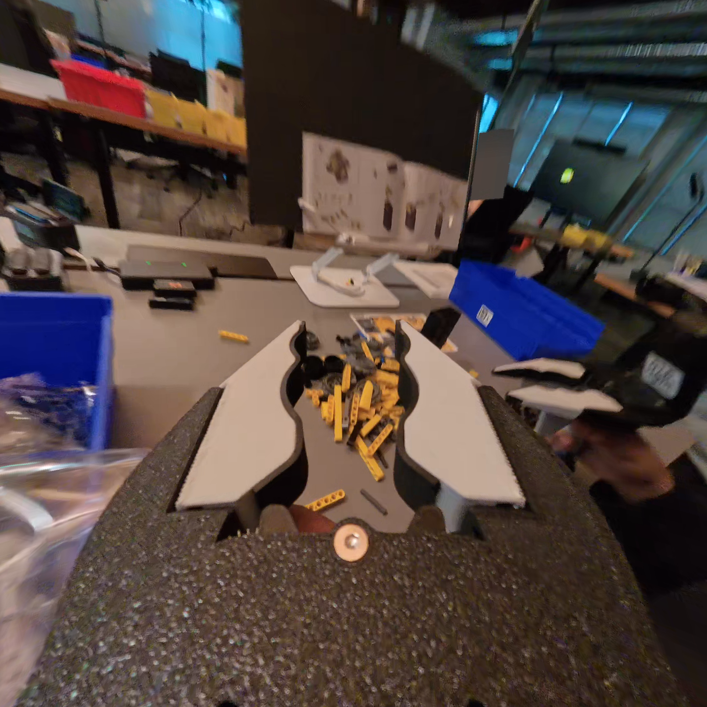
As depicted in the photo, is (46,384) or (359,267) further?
(359,267)

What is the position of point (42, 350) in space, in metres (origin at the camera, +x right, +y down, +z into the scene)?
(-0.280, -0.002, 0.266)

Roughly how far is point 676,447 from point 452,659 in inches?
30.58

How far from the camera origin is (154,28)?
162.41 inches

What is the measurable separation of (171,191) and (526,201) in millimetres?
3238

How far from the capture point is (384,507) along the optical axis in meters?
0.301

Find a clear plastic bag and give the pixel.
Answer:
[38, 478]

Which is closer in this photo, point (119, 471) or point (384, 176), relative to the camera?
point (119, 471)

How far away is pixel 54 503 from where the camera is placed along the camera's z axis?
0.456ft

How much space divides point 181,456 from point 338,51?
1.821 ft

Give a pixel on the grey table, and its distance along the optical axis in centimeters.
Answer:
(172, 363), 36.4 centimeters

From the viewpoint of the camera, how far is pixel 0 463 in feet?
0.462

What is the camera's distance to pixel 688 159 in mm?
4831

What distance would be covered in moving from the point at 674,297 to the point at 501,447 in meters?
1.933

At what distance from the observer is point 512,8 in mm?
4474

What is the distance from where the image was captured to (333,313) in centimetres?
57.3

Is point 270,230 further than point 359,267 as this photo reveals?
Yes

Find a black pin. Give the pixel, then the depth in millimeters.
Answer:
(374, 502), 296 millimeters

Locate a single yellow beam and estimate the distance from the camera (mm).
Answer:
(327,500), 282 mm

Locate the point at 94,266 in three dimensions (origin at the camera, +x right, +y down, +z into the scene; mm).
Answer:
(-411, -139, 471)

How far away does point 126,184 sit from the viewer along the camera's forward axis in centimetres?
278.3
